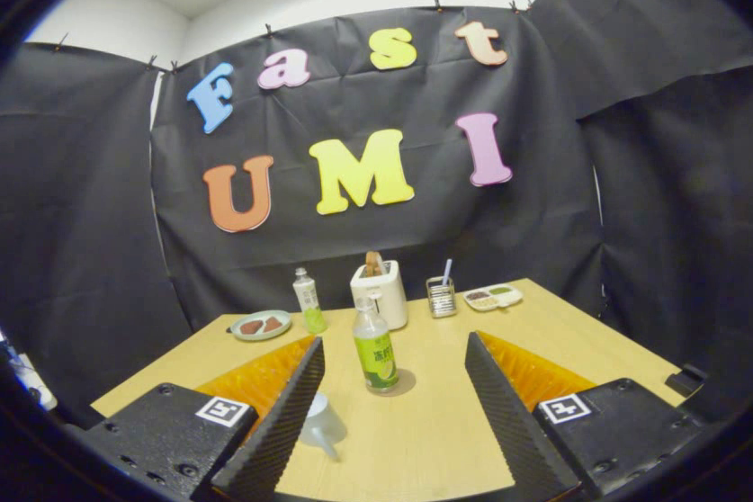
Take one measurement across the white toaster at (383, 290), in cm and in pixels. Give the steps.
Actual span ~ 12.7 cm
Opposite edges: (352, 296), (403, 287)
Span in pixels = sqrt((403 - 352)**2 + (296 - 287)**2) = 52 px
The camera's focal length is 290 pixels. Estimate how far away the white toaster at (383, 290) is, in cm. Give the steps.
Distance from the camera = focal length * actual span / span in pixels = 290 * 12.7 / 52 = 70.8 cm
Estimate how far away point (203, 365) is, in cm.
50.6
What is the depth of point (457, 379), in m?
0.431
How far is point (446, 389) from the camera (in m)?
0.405
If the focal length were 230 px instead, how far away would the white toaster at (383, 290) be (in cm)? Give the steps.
Distance from the camera = focal length * actual span / span in pixels = 230 * 12.7 / 52 = 56.2 cm
